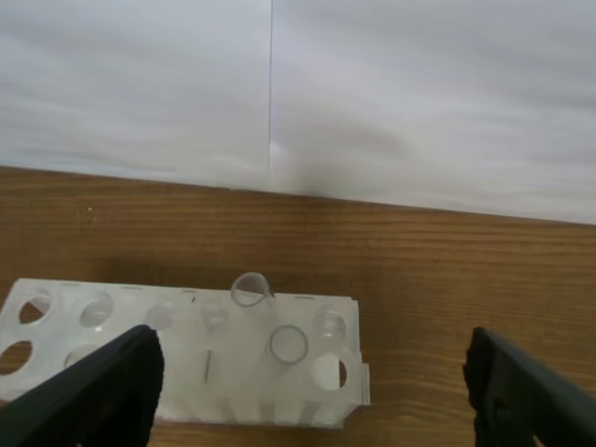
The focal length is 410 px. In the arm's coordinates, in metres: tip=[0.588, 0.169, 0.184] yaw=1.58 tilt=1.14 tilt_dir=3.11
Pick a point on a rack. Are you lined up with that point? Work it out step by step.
Rack: pixel (227, 373)
Where the gripper would land if it went straight down: below the picture
Offset right in the picture ~ -0.033 m
Offset up in the picture ~ 0.025 m
Picture right, in the arm's axes = (cos(yaw), sin(yaw)) = (cos(1.58), sin(1.58)) = (-0.009, 1.000)
Picture up, in the arm's axes = (-sin(yaw), cos(yaw)) = (-1.000, -0.009)
Move = offset right * picture right + offset up * picture up = -0.033 * (-0.009, 1.000) + 0.025 * (-1.000, -0.009) = (-0.025, -0.033) m
Target = tip + move = (0.588, 0.169) + (-0.025, -0.033) = (0.563, 0.136) m
Distance to move = sqrt((-0.025)**2 + (-0.033)**2) = 0.041 m
Lined up (within 0.02 m)? 0.041 >= 0.02, so no
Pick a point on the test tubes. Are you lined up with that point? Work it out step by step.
Test tubes: pixel (250, 292)
Where the gripper would land if it went straight down: below the picture
Offset right in the picture ~ -0.026 m
Offset up in the picture ~ 0.066 m
Picture right, in the arm's axes = (cos(yaw), sin(yaw)) = (cos(1.58), sin(1.58)) = (-0.009, 1.000)
Picture up, in the arm's axes = (-sin(yaw), cos(yaw)) = (-1.000, -0.009)
Move = offset right * picture right + offset up * picture up = -0.026 * (-0.009, 1.000) + 0.066 * (-1.000, -0.009) = (-0.066, -0.027) m
Target = tip + move = (0.588, 0.169) + (-0.066, -0.027) = (0.522, 0.142) m
Distance to move = sqrt((-0.066)**2 + (-0.027)**2) = 0.071 m
Lined up (within 0.02 m)? 0.071 >= 0.02, so no
